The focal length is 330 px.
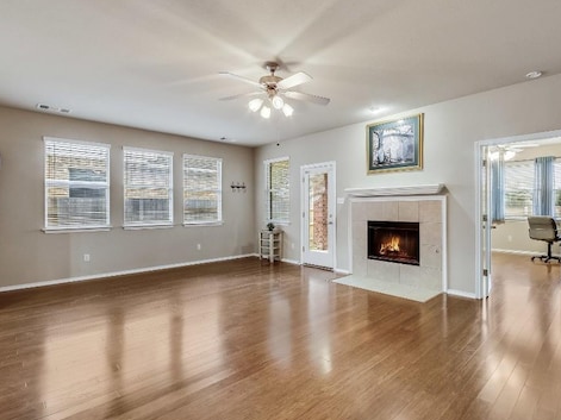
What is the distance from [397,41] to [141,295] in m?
4.51

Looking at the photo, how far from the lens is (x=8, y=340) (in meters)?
3.26

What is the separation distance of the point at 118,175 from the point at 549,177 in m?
9.49

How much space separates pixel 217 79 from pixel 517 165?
7.96 m

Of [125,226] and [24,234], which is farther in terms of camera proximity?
[125,226]

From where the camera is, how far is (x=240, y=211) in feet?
26.5

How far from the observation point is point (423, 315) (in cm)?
361

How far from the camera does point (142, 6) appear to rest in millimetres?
2542

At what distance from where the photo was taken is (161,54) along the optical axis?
3.31m

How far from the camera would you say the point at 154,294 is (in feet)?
15.9

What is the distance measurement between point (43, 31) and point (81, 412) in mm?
3002

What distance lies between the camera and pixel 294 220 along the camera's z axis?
23.7ft

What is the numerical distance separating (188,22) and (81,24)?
2.92ft

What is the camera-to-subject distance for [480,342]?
2.87 metres

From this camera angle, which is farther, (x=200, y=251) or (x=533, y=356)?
(x=200, y=251)

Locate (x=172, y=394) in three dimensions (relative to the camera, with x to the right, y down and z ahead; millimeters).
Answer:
(-721, 1250, 2246)

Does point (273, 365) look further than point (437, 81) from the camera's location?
No

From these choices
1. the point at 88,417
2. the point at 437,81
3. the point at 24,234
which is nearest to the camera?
the point at 88,417

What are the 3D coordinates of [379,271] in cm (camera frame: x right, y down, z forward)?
(169, 105, 538)

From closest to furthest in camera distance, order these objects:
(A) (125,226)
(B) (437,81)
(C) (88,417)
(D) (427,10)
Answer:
(C) (88,417) < (D) (427,10) < (B) (437,81) < (A) (125,226)

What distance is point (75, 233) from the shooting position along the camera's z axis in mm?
5800

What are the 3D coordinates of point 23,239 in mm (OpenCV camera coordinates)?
(-3947, 468, 5366)

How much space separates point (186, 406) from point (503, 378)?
223cm
